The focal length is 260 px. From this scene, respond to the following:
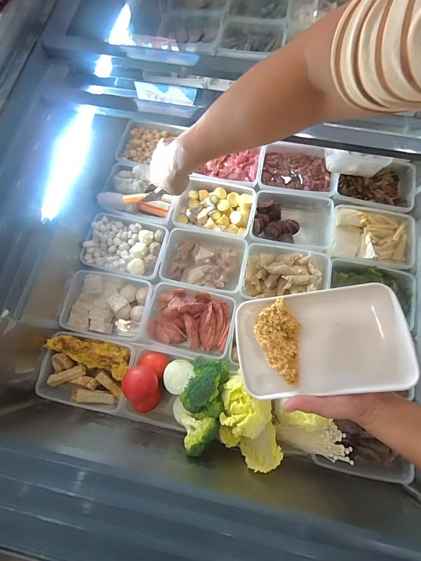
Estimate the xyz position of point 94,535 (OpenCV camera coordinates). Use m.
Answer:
(-0.124, 0.273, 0.280)

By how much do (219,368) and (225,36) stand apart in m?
0.93

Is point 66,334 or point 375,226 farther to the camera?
point 375,226

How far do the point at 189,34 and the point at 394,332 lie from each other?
95.0cm

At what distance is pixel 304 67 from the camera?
0.798 feet

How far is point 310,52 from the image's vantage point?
23.8cm

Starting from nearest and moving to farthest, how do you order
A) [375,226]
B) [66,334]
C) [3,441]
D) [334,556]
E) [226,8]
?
[334,556], [3,441], [66,334], [375,226], [226,8]

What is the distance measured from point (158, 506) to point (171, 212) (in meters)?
0.52

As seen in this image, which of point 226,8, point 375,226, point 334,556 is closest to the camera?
point 334,556

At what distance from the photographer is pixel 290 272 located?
0.56 m

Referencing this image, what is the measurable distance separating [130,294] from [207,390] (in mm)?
272

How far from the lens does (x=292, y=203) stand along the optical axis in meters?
0.65

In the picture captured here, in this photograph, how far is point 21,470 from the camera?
1.061ft

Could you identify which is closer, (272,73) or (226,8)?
(272,73)

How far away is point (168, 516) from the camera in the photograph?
302 mm

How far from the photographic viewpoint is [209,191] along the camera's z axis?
2.115 feet

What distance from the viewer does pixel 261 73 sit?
10.71 inches

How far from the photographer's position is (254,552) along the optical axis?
0.28m

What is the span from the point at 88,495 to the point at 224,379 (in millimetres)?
240

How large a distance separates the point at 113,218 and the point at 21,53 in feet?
1.01

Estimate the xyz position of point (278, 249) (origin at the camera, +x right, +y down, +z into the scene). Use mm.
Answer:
(150, -67, 571)

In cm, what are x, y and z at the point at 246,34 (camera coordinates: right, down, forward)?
(10.4, -71.9, 76.1)

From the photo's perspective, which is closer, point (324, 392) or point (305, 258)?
point (324, 392)
